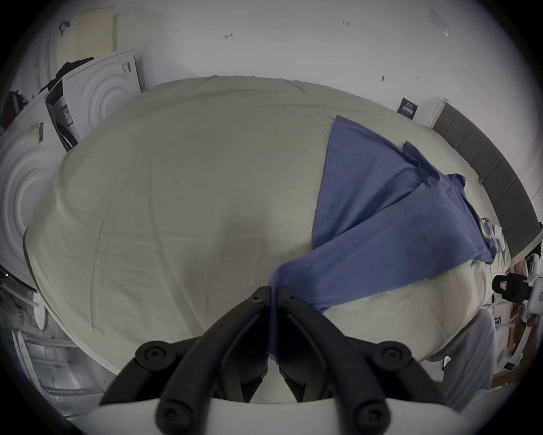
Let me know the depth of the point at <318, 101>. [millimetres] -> 445 millimetres
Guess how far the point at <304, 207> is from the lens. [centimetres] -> 19.9 centimetres
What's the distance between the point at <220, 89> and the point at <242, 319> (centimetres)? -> 65.7 centimetres
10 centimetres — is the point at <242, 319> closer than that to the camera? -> yes
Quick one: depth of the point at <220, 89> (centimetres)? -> 45.4 centimetres
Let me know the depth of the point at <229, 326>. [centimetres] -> 6.2 centimetres
